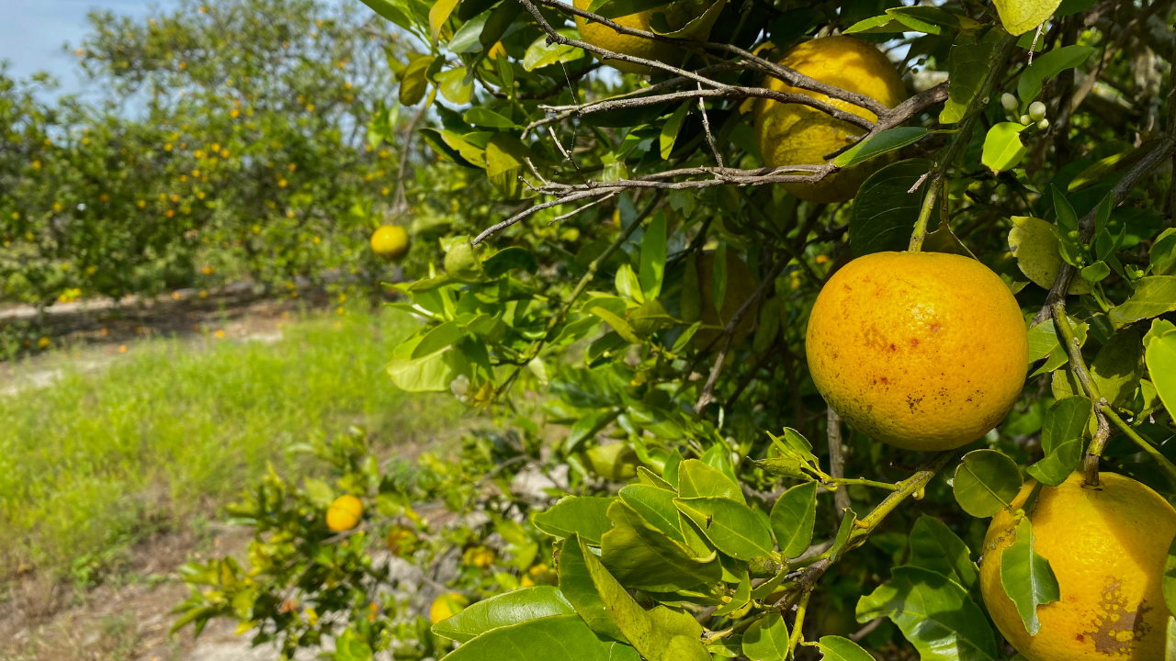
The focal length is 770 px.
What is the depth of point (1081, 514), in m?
0.280
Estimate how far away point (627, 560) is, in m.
0.247
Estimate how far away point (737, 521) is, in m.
0.268
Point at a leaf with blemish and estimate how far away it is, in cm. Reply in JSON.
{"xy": [1027, 576], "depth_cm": 26.2}
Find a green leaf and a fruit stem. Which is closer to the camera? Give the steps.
Green leaf: pixel (503, 611), depth ≈ 27.7 cm
Fruit stem: pixel (960, 140), depth ≈ 30.8 cm
Comparison: 27.7 < 30.8
Closer: green leaf
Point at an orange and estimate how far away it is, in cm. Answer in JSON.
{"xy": [919, 347], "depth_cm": 27.5}
